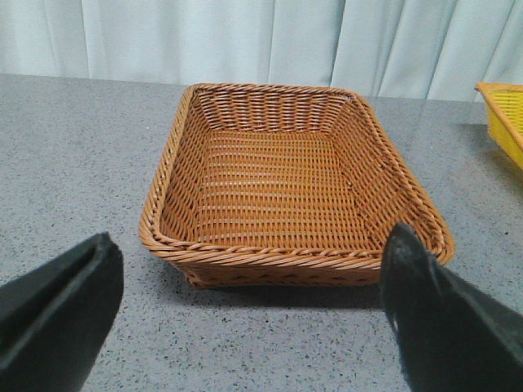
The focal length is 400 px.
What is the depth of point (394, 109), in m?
0.711
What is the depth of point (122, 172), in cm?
47.2
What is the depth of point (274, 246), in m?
0.372
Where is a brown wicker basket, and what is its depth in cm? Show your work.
Position in the image: (167, 175)
Endpoints: (151, 186), (418, 183)
Apparent size = √((418 - 151)² + (186 - 183)²) = 267 px
Actual size ≈ 24.3 cm
Depth = focal length × actual size / apparent size = 400 × 24.3 / 267 = 36.4 cm
